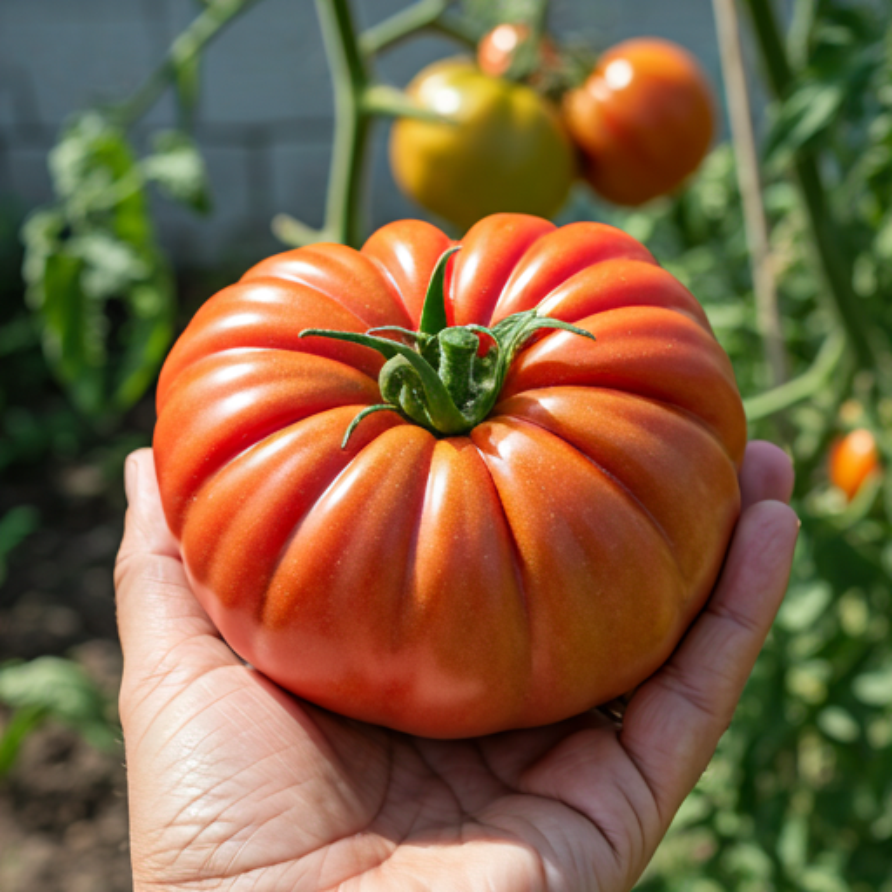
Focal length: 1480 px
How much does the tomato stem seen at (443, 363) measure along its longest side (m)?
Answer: 0.067 meters end to end.
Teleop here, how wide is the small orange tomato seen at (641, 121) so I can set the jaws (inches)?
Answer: 2.3 inches, roughly.
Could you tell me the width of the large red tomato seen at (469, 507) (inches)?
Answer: 5.2 inches or so.
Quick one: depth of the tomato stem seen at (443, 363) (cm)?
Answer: 33.5 centimeters.
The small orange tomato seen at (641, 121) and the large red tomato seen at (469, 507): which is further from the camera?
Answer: The small orange tomato sits farther back.
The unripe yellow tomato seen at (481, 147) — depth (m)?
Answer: That's 0.482 meters.
